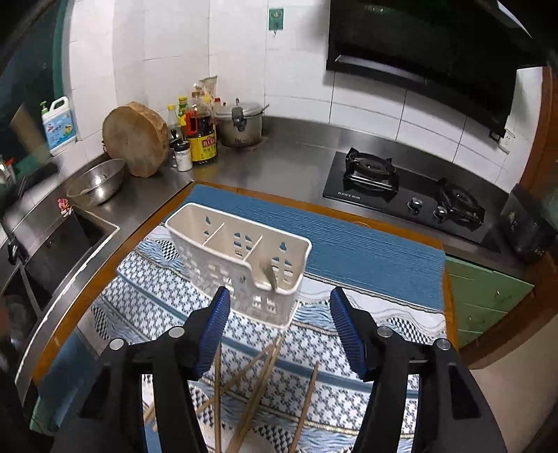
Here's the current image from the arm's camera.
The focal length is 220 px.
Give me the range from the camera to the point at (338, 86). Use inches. 29.7 in
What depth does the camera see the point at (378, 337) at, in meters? 0.073 m
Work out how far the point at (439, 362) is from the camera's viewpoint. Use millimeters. 53 mm
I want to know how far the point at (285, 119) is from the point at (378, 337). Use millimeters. 1050 mm
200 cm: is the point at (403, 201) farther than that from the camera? no
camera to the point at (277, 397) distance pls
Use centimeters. 23.5 cm
